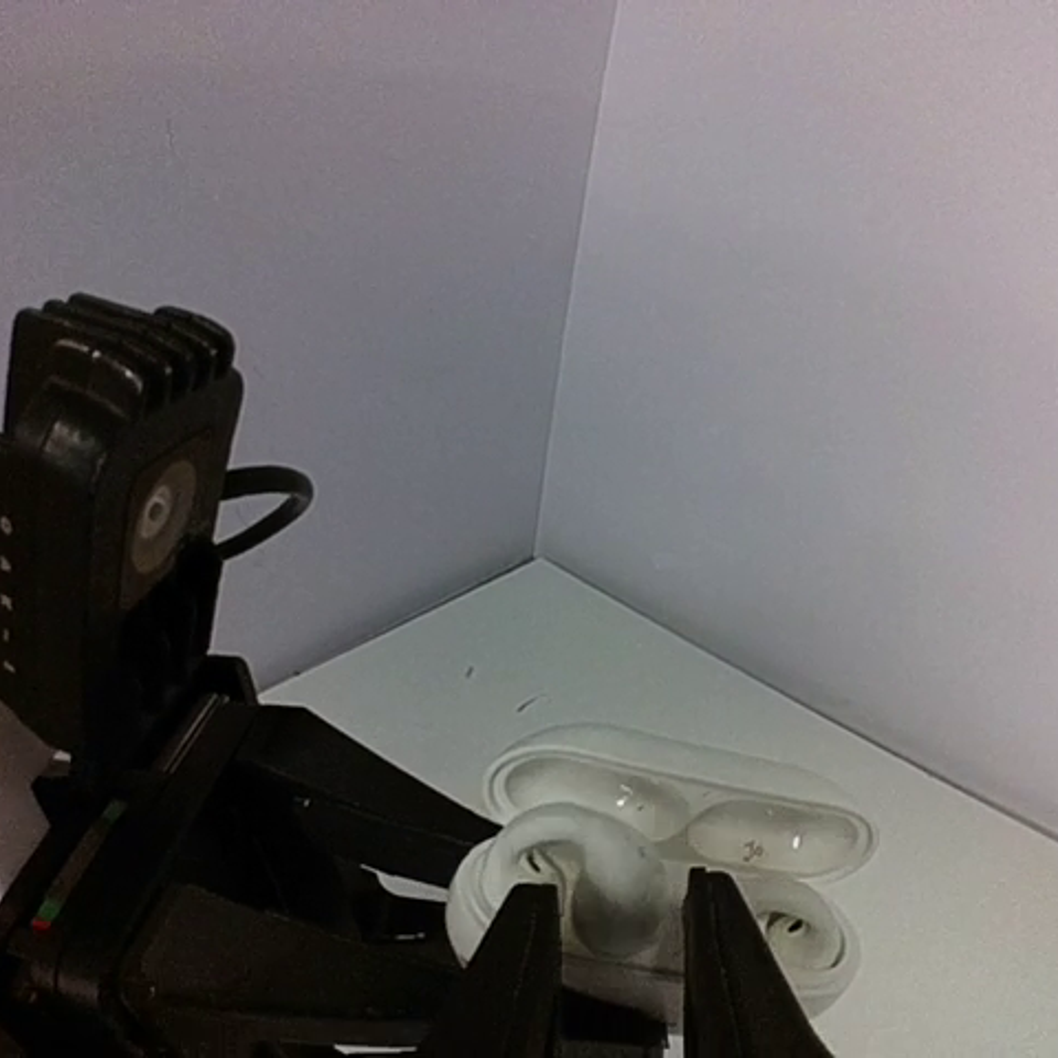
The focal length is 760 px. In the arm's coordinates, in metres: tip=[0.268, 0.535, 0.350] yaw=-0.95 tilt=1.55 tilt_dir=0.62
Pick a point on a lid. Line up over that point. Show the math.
Lid: at (724, 810)
Going straight down, the gripper lands at: (608, 930)
Offset right in the picture ≈ 0.018 m
Offset up in the picture ≈ 0.020 m
Picture right, in the arm's axes = (cos(yaw), sin(yaw)) = (cos(-0.95), sin(-0.95)) = (0.582, -0.813)
Picture up, in the arm's axes = (-sin(yaw), cos(yaw)) = (0.813, 0.582)
Move = offset right × picture right + offset up × picture up = 0.018 × (0.582, -0.813) + 0.020 × (0.813, 0.582) = (0.027, -0.003) m
Target = tip + move = (0.268, 0.535) + (0.027, -0.003) = (0.295, 0.532) m
Distance to move = √(0.027² + (-0.003)²) = 0.027 m
Lined up before moving (within 0.02 m)? 0.027 ≥ 0.02, so no
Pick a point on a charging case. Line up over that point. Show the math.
Charging case: at (772, 825)
Going straight down, the gripper lands at: (608, 930)
Offset right in the picture ≈ 0.027 m
Offset up in the picture ≈ 0.020 m
Picture right, in the arm's axes = (cos(yaw), sin(yaw)) = (cos(-0.95), sin(-0.95)) = (0.582, -0.813)
Picture up, in the arm's axes = (-sin(yaw), cos(yaw)) = (0.813, 0.582)
Move = offset right × picture right + offset up × picture up = 0.027 × (0.582, -0.813) + 0.020 × (0.813, 0.582) = (0.032, -0.010) m
Target = tip + move = (0.268, 0.535) + (0.032, -0.010) = (0.300, 0.525) m
Distance to move = √(0.032² + (-0.010)²) = 0.034 m
Lined up before moving (within 0.02 m)? 0.034 ≥ 0.02, so no
